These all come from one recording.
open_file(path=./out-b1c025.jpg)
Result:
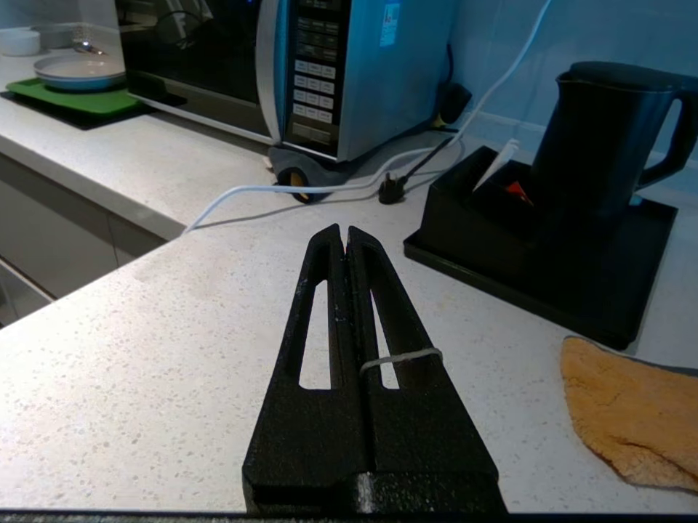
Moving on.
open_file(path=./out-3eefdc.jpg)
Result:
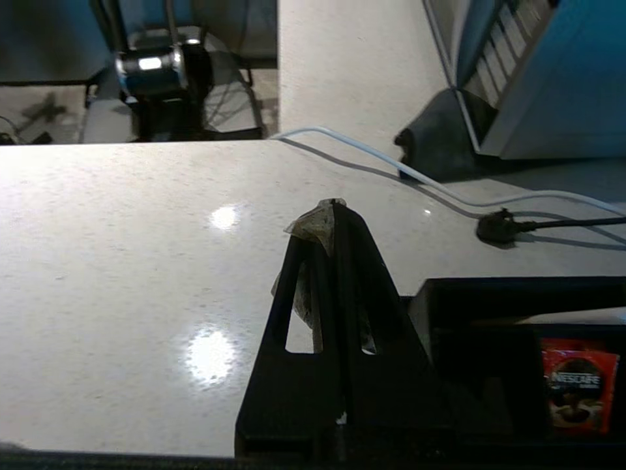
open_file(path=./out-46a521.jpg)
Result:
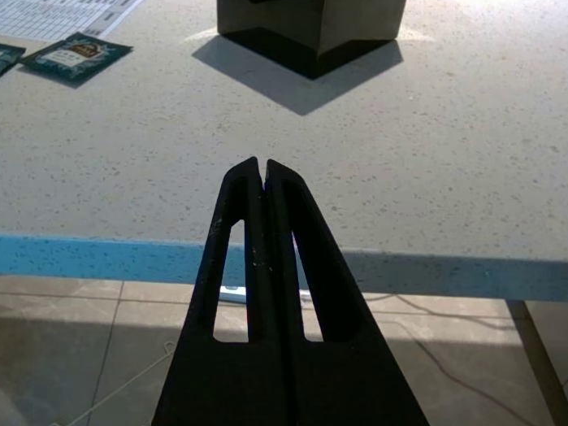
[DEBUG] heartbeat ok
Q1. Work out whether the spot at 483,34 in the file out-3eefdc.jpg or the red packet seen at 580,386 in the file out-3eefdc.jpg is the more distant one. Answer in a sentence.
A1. The spot at 483,34 in the file out-3eefdc.jpg is deeper.

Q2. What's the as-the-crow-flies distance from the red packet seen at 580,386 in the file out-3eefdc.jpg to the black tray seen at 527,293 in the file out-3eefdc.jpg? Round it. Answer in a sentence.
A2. The distance is about 9 cm.

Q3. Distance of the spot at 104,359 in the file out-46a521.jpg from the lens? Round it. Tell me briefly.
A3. Looks like 128 cm.

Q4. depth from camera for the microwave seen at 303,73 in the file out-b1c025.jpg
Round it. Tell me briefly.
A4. 64 cm from the camera.

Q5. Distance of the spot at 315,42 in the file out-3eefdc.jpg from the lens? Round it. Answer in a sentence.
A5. It's about 64 cm away.

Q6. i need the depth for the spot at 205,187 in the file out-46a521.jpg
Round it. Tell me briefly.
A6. 36 cm.

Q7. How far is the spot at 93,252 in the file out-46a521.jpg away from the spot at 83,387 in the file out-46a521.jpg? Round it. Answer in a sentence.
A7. I get 106 cm.

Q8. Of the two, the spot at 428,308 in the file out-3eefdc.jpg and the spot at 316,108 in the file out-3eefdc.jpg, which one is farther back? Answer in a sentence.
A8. The farther one is the spot at 316,108 in the file out-3eefdc.jpg.

